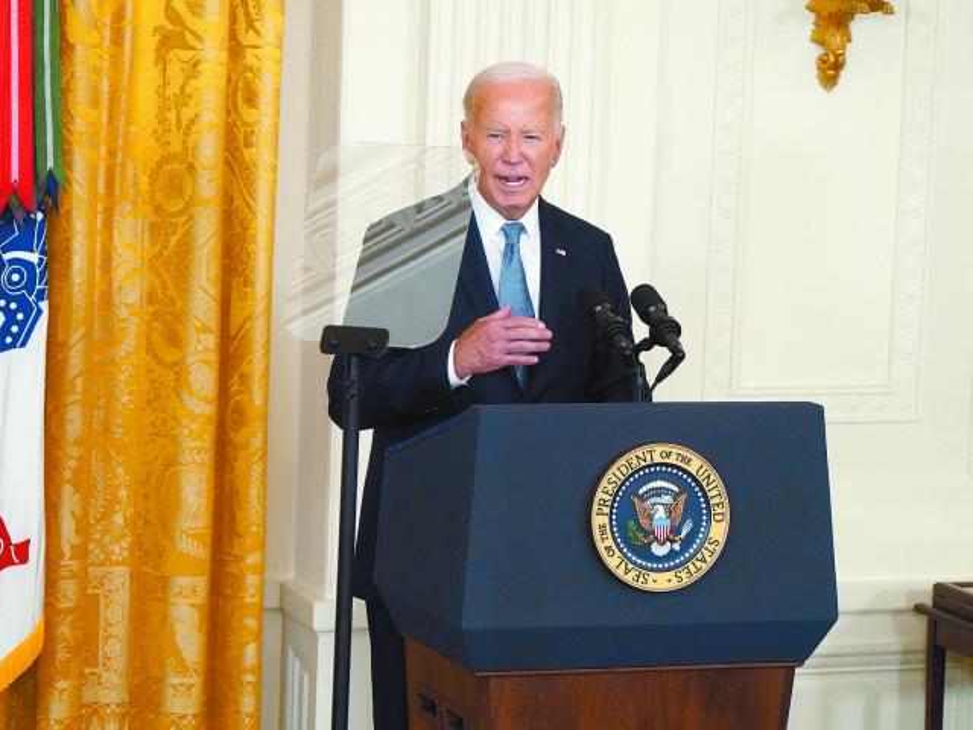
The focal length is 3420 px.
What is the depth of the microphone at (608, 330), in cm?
423.9
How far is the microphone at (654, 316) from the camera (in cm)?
423.6
